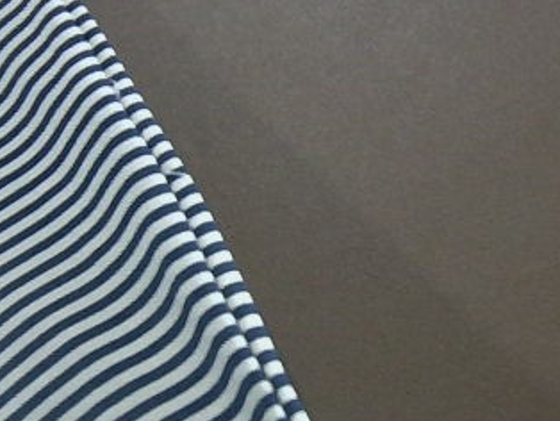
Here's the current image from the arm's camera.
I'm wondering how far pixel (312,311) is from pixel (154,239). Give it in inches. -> 1.7 inches or so.
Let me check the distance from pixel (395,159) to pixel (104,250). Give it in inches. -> I get 3.2 inches.
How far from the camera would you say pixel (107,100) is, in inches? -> It's about 9.1 inches away.
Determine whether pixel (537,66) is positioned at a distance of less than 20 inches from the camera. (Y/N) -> Y.
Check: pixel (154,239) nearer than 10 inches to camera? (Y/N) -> Y.
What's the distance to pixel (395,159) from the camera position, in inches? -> I'd estimate 8.7 inches.
